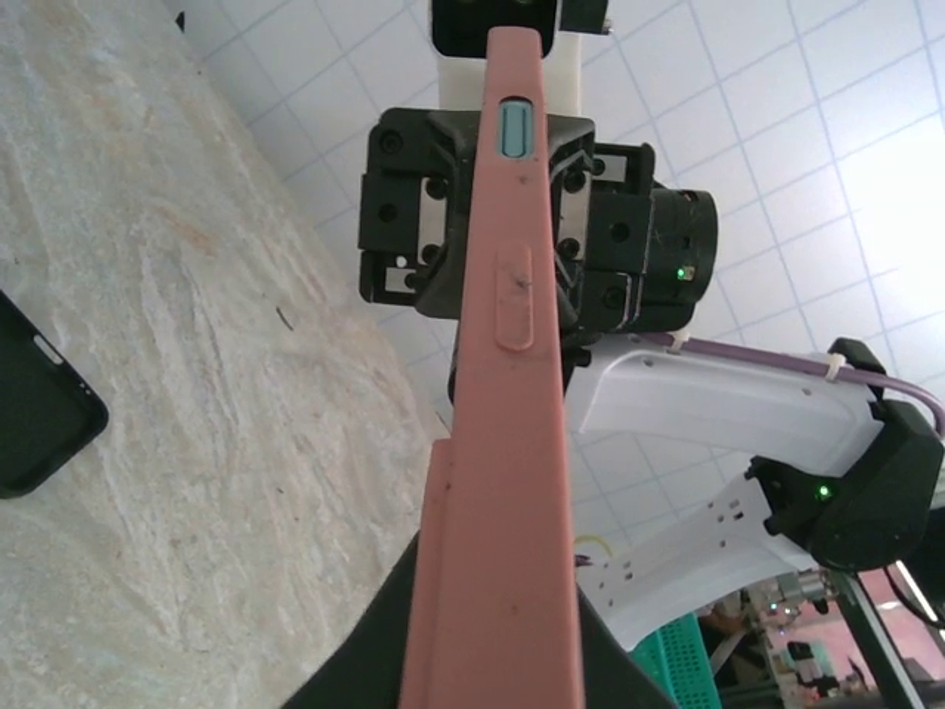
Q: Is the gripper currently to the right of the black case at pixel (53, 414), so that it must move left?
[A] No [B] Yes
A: [B]
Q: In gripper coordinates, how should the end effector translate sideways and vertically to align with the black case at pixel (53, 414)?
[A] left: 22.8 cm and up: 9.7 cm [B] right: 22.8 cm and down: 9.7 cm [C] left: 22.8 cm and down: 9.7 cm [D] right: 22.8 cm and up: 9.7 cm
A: [C]
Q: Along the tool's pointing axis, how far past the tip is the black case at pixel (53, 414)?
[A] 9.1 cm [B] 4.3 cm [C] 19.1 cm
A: [C]
